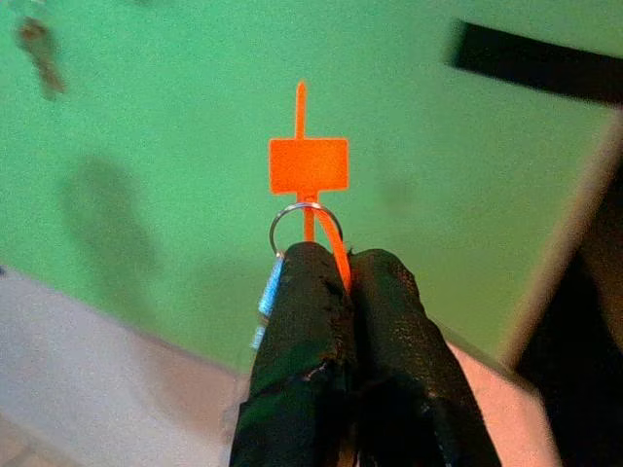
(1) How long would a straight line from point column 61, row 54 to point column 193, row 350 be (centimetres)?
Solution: about 22.3 centimetres
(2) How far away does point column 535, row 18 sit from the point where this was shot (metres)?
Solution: about 0.128 metres
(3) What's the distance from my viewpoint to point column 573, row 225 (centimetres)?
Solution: about 15.2 centimetres
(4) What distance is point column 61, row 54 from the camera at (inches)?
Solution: about 9.1 inches
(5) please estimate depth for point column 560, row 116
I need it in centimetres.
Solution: about 13.7 centimetres
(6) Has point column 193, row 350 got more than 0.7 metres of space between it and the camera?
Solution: no
